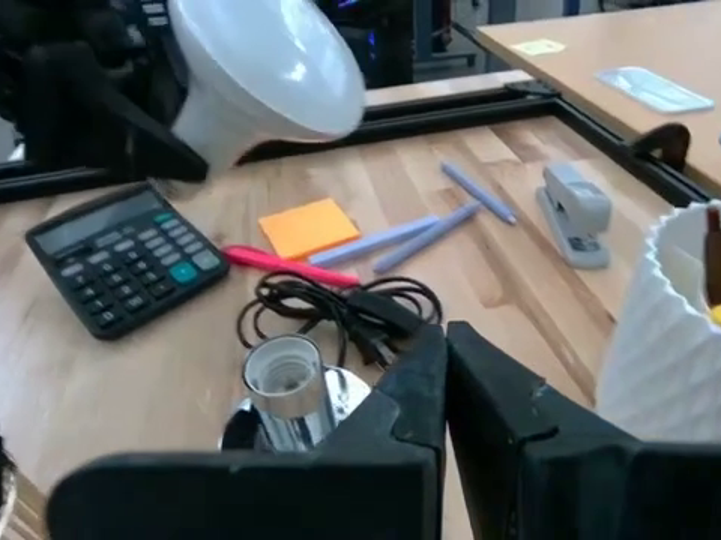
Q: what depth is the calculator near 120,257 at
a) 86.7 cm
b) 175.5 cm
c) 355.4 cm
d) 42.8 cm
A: d)
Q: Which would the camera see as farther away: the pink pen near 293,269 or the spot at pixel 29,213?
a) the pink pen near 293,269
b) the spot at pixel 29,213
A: b)
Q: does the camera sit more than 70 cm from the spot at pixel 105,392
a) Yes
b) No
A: b)
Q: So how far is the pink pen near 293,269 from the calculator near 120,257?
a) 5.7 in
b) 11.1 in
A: a)
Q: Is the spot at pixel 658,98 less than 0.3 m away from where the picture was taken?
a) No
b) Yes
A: a)
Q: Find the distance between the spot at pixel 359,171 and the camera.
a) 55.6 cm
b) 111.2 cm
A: a)
